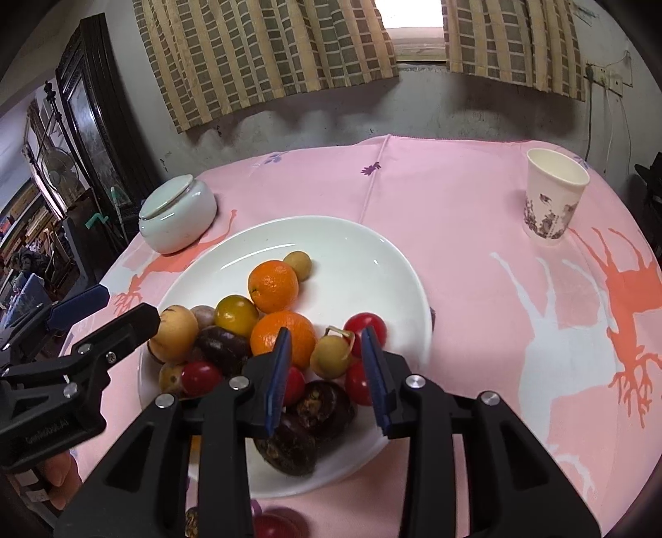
Please determine how far apart the small yellow fruit @ (331, 357) and pixel (363, 79) are. Write numbers in words.
Seventy-three centimetres.
what depth is the small yellow fruit @ (331, 357) at
Write numbers in words.
Fifteen centimetres.
How far into the scene is pixel (363, 79), counting from the camera? Write numbers in words.
Fifty-seven centimetres.
Is pixel (528, 219) farther from the camera than pixel (182, 251)? Yes or no?
No.
